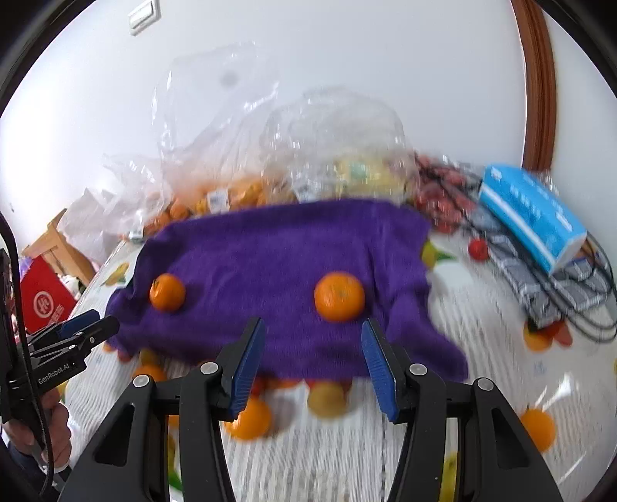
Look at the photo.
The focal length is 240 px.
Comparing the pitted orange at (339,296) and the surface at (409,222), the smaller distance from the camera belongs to the pitted orange at (339,296).
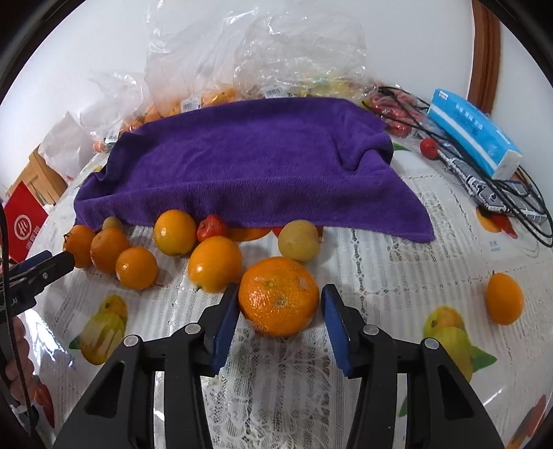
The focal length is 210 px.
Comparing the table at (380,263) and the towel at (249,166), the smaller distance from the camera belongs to the table.
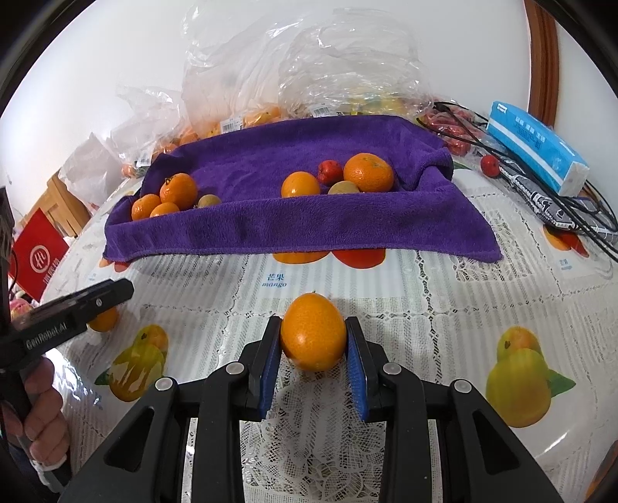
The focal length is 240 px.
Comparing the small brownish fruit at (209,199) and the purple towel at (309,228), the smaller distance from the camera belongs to the purple towel.
